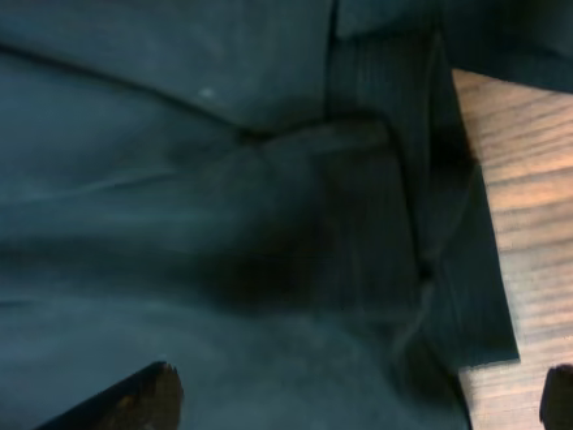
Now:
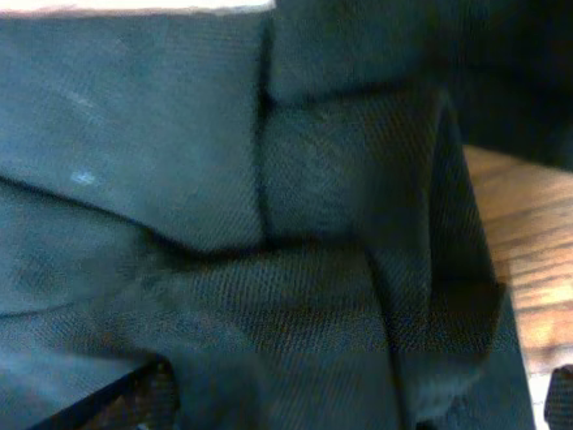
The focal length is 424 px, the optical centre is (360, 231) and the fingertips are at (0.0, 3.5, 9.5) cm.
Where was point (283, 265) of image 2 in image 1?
[336, 126]
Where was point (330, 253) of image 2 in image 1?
[365, 120]
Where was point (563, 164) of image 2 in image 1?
[513, 80]
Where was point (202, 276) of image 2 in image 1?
[284, 138]
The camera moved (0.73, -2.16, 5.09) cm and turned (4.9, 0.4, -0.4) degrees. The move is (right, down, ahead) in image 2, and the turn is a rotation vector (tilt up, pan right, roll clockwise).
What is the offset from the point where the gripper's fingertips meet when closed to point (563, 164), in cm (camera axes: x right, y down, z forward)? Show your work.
Same point in image 1: (513, 80)
Lens distortion: small
With the camera's turn undone = (513, 80) rotated by (-4.9, -0.4, 0.4) degrees = (507, 121)
Parallax in x = 507 - 563 = -56 px
Pixels from centre = 507 - 360 = 147 px
Depth = (focal length * move right - pixels from centre * move ahead) / parallax = (424 * 0.73 - 147 * 5.09) / (-56) = (309.52 - 748.23) / (-56) = -438.71 / (-56) = 7.8 cm
Right of the camera = (x - centre x) * depth / focal length = (563 - 360) * 7.8 / 424 = 3.7 cm
Down from the camera = (y - centre y) * depth / focal length = (164 - 231) * 7.8 / 424 = -1.2 cm
From the fingertips = (right, down, depth) - fingertips = (3.7, -1.2, 7.8) - (0.0, 3.5, 9.5) = (3.7, -4.7, -1.7) cm
Is that point where the fingertips would close? no
